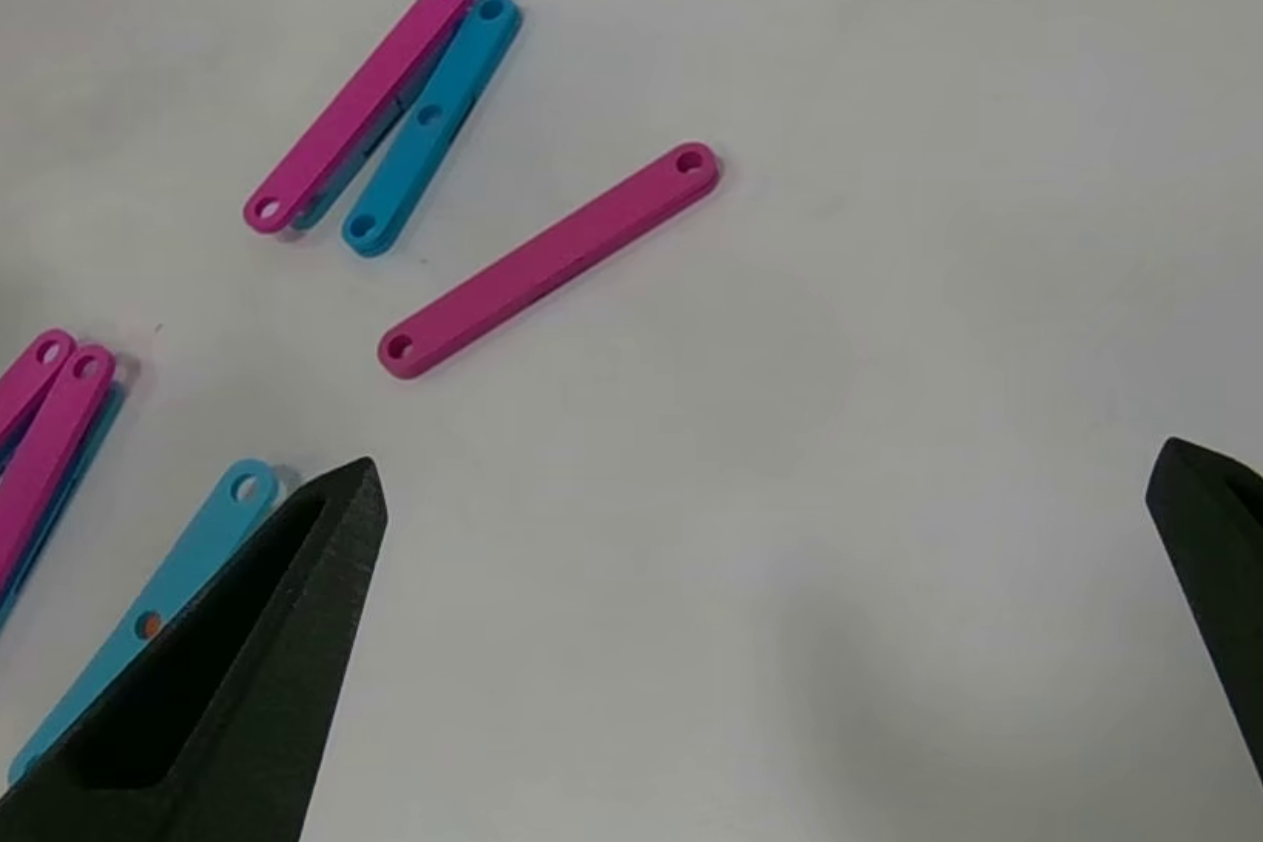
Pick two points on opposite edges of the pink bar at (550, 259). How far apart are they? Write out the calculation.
Physical span: about 12.7 cm
Opposite edges: (384, 365), (714, 156)
Span in pixels = sqrt((714 - 384)^2 + (365 - 156)^2) = 391 px
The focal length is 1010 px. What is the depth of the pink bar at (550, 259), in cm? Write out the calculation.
Distance from the camera = focal length * physical span / span in pixels = 1010 * 12.7 / 391 = 32.8 cm
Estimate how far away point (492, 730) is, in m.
0.278
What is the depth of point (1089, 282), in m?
0.290
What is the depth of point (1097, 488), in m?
0.267
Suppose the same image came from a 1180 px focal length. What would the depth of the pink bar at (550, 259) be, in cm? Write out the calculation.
Distance from the camera = focal length * physical span / span in pixels = 1180 * 12.7 / 391 = 38.3 cm
